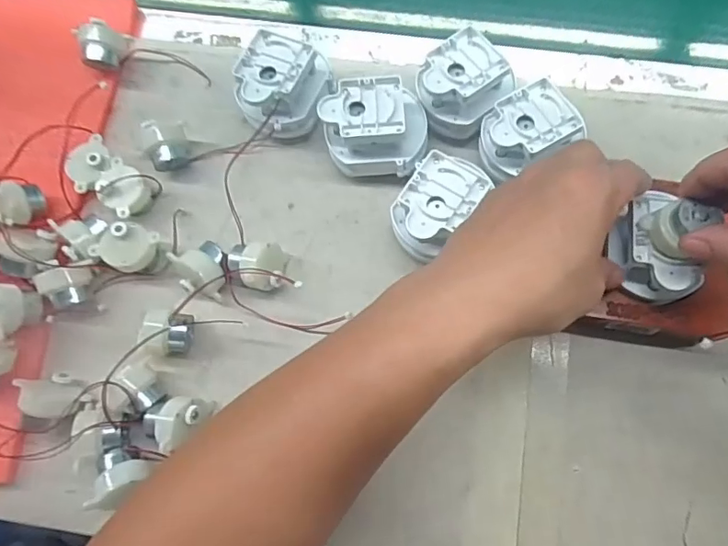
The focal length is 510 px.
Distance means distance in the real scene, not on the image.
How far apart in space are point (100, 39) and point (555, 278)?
0.368 metres

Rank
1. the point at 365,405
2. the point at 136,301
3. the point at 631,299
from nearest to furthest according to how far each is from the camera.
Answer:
the point at 365,405 < the point at 631,299 < the point at 136,301

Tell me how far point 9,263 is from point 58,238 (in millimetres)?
31

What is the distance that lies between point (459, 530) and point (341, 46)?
356 millimetres

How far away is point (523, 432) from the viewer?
0.315 metres

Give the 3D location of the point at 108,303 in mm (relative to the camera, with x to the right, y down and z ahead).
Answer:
(-173, 21, 368)

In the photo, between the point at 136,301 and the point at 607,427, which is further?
the point at 136,301

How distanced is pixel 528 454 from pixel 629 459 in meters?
0.062

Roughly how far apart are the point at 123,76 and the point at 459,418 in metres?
0.361

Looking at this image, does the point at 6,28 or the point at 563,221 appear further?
the point at 6,28

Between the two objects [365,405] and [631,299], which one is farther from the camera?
[631,299]

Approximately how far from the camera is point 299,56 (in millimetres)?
355

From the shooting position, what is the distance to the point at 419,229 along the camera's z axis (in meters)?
0.307

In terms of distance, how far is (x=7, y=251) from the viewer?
0.344 metres

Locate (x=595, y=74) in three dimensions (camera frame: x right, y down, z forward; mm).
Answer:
(178, -153, 381)

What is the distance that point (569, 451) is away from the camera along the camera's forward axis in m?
0.311

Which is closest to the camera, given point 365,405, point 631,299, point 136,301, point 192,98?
point 365,405

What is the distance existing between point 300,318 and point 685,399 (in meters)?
0.254

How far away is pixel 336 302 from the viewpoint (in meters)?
0.355

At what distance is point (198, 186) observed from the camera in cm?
38.5

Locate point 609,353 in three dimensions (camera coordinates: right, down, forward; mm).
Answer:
(159, 52, 319)

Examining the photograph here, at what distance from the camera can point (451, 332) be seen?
0.214m

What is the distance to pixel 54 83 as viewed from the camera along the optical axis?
431 mm
